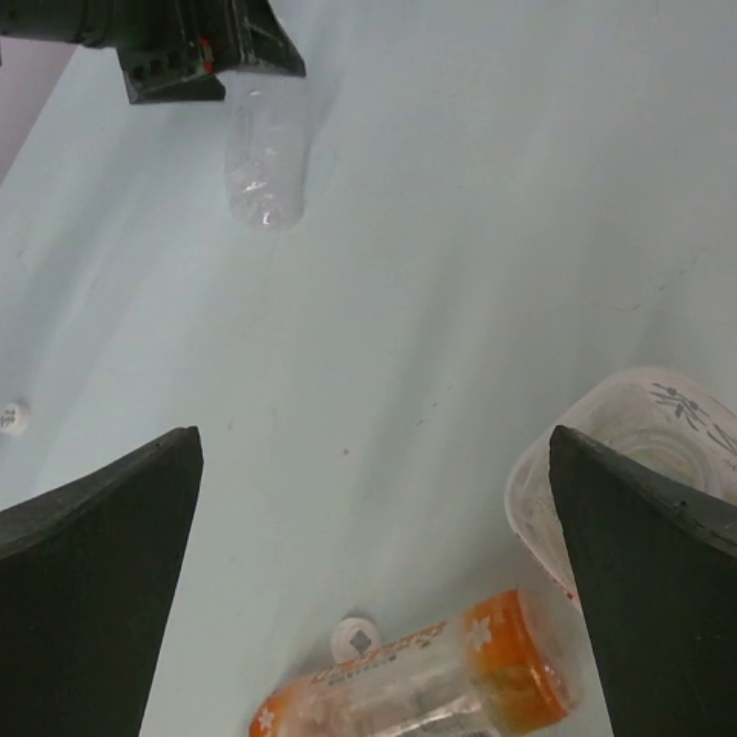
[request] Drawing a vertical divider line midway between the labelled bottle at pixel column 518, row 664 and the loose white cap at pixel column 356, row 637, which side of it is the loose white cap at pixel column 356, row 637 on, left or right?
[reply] Left
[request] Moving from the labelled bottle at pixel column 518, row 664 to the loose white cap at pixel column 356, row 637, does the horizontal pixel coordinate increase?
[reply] No
